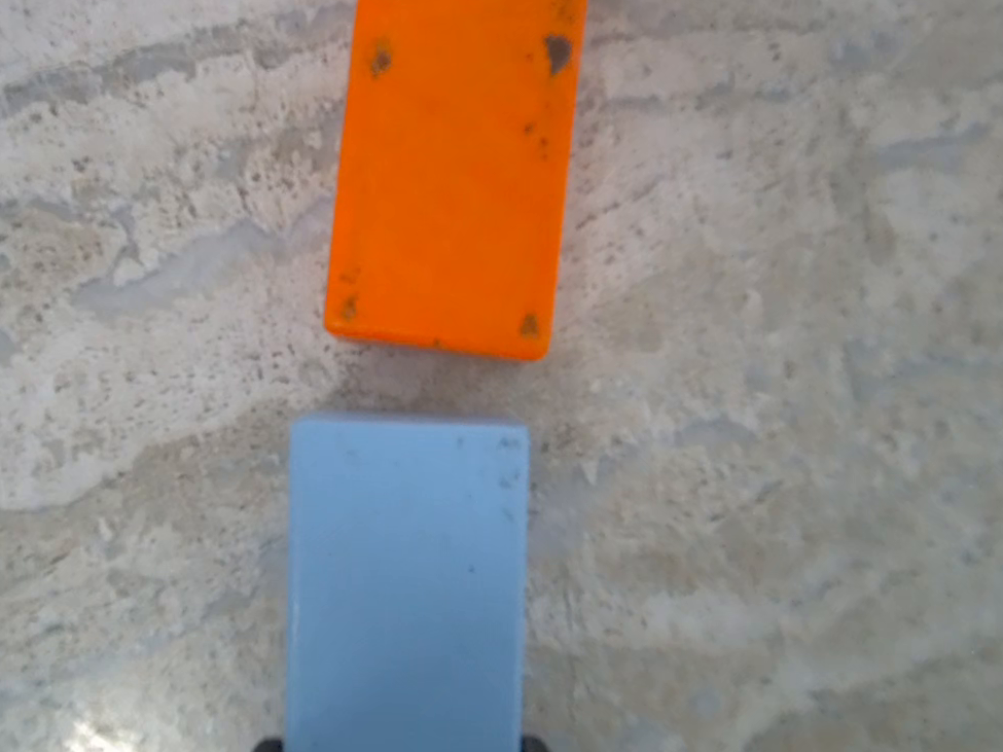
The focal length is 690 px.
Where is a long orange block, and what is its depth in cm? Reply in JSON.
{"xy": [467, 54], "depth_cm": 8.7}
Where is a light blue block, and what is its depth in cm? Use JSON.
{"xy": [408, 580], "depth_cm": 8.5}
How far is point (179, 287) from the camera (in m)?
0.10
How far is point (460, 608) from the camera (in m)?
0.09
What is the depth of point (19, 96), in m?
0.10
